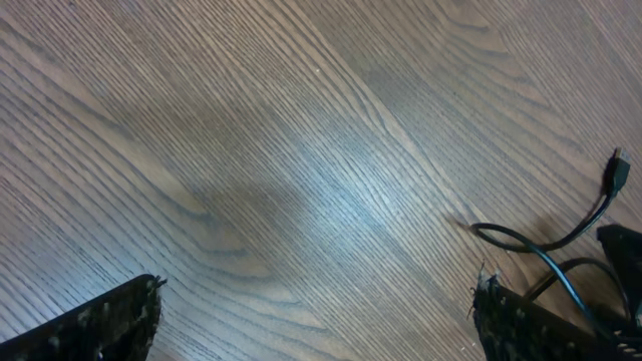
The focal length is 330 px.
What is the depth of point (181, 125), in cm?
24.5
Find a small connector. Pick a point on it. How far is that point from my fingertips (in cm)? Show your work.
Where the fingertips would meet: pixel (318, 296), depth ~ 9.5 cm
Small connector: pixel (616, 171), depth ~ 30.8 cm
Forward = object depth - fingertip depth = 30.8 - 9.5 = 21.3 cm
Right of the fingertips ~ 28.2 cm
Down from the fingertips ~ -4.3 cm
Distance = sqrt(forward**2 + right**2 + down**2) = sqrt(21.3**2 + 28.2**2 + (-4.3)**2) = 35.6 cm
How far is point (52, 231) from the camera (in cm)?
23.1
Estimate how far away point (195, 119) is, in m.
0.246
